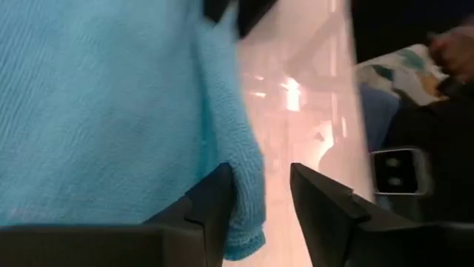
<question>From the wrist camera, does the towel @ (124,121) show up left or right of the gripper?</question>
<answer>left</answer>
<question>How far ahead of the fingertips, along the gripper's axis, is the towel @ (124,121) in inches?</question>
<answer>0.6 in</answer>
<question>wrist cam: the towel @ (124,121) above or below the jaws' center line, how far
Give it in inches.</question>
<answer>up: 0.9 in</answer>
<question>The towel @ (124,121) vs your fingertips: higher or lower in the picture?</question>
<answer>higher</answer>
